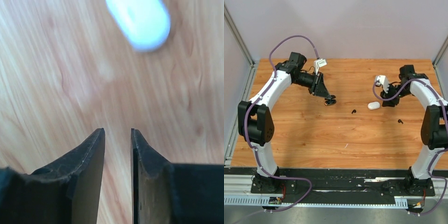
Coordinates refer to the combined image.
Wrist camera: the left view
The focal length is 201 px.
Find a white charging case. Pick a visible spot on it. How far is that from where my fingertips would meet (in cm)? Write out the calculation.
Where the fingertips would meet: at (115, 135), depth ~ 14.9 cm
White charging case: at (139, 21), depth ~ 16.1 cm
Forward = object depth - fingertip depth = 16.1 - 14.9 = 1.2 cm
Right of the fingertips ~ 1.9 cm
Down from the fingertips ~ -9.0 cm
Straight-line distance = sqrt(forward**2 + right**2 + down**2) = sqrt(1.2**2 + 1.9**2 + (-9.0)**2) = 9.3 cm
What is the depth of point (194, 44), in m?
0.191
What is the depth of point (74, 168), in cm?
7.9
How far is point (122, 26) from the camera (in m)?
0.169
